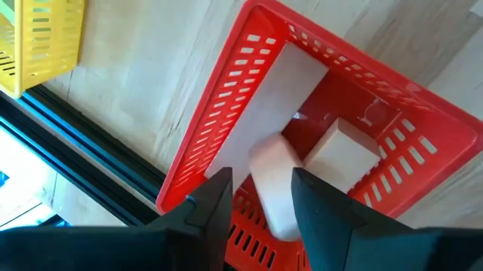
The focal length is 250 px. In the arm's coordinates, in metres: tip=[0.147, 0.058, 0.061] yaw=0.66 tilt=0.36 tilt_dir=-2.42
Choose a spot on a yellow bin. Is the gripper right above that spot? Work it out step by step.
Yellow bin: pixel (39, 41)
Going straight down, the gripper lands at: (294, 128)
Gap right in the image: about -0.185 m
Gap up in the image: about 0.059 m
Image right, in the arm's axes = (cos(yaw), sin(yaw)) = (cos(0.66), sin(0.66)) = (0.790, 0.613)
Image up, in the arm's axes = (-sin(yaw), cos(yaw)) = (-0.613, 0.790)
Move = gap right * image right + gap up * image up = -0.185 * (0.790, 0.613) + 0.059 * (-0.613, 0.790) = (-0.182, -0.067) m
Goal = tip + move = (0.147, 0.058) + (-0.182, -0.067) = (-0.035, -0.009) m
Length of the move = sqrt((-0.182)^2 + (-0.067)^2) = 0.194 m
Lined up (within 0.02 m)? 0.194 >= 0.02, so no
